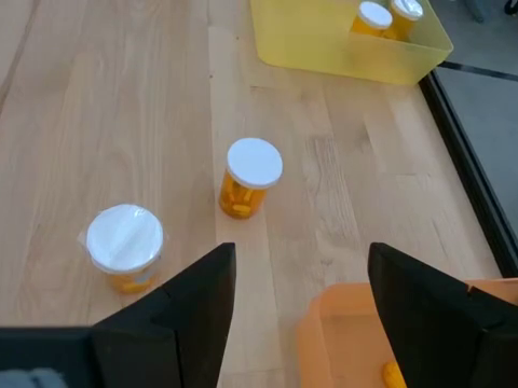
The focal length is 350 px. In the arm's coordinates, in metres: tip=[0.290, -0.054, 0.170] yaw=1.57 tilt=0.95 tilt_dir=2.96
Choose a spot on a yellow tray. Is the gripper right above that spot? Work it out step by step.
Yellow tray: at (305, 39)
Where the gripper would land: (222, 349)
Offset right in the picture ≈ 0.067 m
Offset up in the picture ≈ 0.329 m
Picture right, in the arm's axes = (cos(yaw), sin(yaw)) = (cos(1.57), sin(1.57)) = (0.001, 1.000)
Picture up, in the arm's axes = (-sin(yaw), cos(yaw)) = (-1.000, 0.001)
Move = offset right * picture right + offset up * picture up = 0.067 * (0.001, 1.000) + 0.329 * (-1.000, 0.001) = (-0.329, 0.067) m
New position = tip + move = (0.290, -0.054) + (-0.329, 0.067) = (-0.039, 0.013) m
Length of the move = sqrt((-0.329)^2 + 0.067^2) = 0.336 m
Lined up (within 0.02 m)? 0.336 >= 0.02, so no
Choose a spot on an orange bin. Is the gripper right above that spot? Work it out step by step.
Orange bin: at (344, 348)
Where the gripper would land: (222, 349)
Offset right in the picture ≈ 0.099 m
Offset up in the picture ≈ 0.005 m
Picture right, in the arm's axes = (cos(yaw), sin(yaw)) = (cos(1.57), sin(1.57)) = (0.001, 1.000)
Picture up, in the arm's axes = (-sin(yaw), cos(yaw)) = (-1.000, 0.001)
Move = offset right * picture right + offset up * picture up = 0.099 * (0.001, 1.000) + 0.005 * (-1.000, 0.001) = (-0.005, 0.099) m
New position = tip + move = (0.290, -0.054) + (-0.005, 0.099) = (0.285, 0.045) m
Length of the move = sqrt((-0.005)^2 + 0.099^2) = 0.099 m
Lined up (within 0.02 m)? 0.099 >= 0.02, so no
